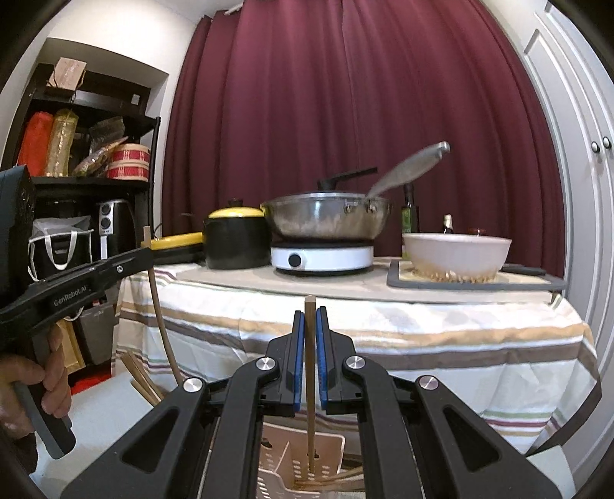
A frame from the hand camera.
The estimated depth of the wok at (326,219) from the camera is 448 mm.
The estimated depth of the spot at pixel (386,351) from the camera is 304 mm.
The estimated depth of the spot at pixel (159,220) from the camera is 1013 mm.
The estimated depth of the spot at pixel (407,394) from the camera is 68 mm.
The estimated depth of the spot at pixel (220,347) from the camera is 425 mm.
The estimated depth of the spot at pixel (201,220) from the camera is 1060 mm.
